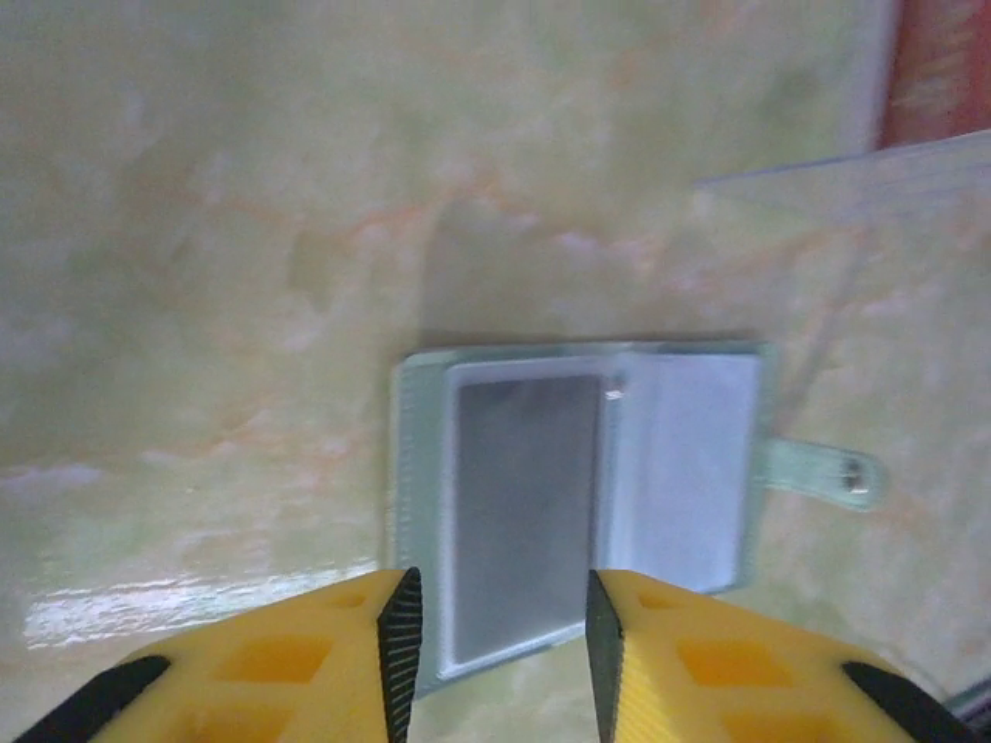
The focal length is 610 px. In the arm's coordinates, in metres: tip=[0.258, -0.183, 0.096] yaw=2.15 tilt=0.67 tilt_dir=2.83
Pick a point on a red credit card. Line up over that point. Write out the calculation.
Red credit card: at (934, 31)
Going straight down, the gripper lands at: (346, 450)
Error right in the image ≈ 0.261 m
Error up in the image ≈ 0.160 m
Image right, in the arm's axes = (cos(yaw), sin(yaw)) = (cos(2.15), sin(2.15)) = (-0.547, 0.837)
Image up, in the arm's axes = (-sin(yaw), cos(yaw)) = (-0.837, -0.547)
Move = error right × image right + error up × image up = 0.261 × (-0.547, 0.837) + 0.160 × (-0.837, -0.547) = (-0.277, 0.131) m
Target = tip + move = (0.258, -0.183) + (-0.277, 0.131) = (-0.019, -0.052) m
Distance to move = √((-0.277)² + 0.131²) = 0.306 m
Lined up before the move (within 0.02 m)? 0.306 ≥ 0.02, so no
